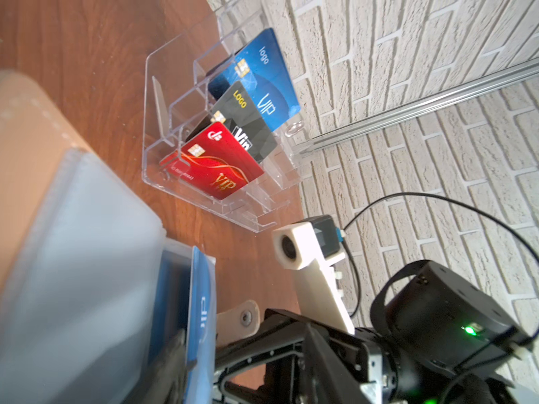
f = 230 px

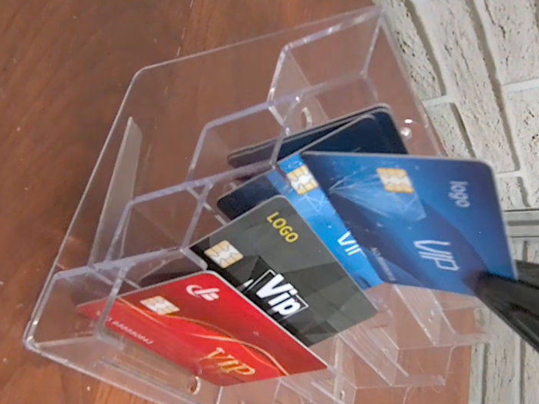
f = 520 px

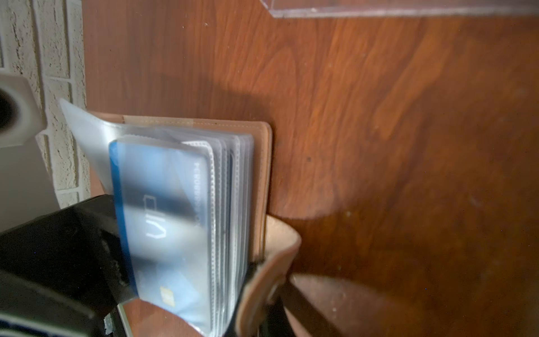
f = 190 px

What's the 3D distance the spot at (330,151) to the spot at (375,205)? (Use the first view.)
approximately 0.228m
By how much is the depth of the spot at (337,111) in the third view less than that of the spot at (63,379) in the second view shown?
0.106m
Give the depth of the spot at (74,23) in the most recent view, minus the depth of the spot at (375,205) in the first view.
-0.346m
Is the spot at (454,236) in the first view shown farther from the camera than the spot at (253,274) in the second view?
yes
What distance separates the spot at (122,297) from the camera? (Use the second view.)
approximately 0.166m
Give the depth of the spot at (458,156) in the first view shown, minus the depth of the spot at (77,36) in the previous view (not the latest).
0.531m
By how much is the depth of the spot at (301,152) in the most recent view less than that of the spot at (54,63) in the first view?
0.030m
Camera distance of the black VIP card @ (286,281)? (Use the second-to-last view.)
approximately 0.180m
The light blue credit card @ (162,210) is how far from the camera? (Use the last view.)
approximately 0.082m
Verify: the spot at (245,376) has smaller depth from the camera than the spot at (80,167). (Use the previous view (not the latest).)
no
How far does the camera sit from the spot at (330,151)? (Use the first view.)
approximately 0.839m
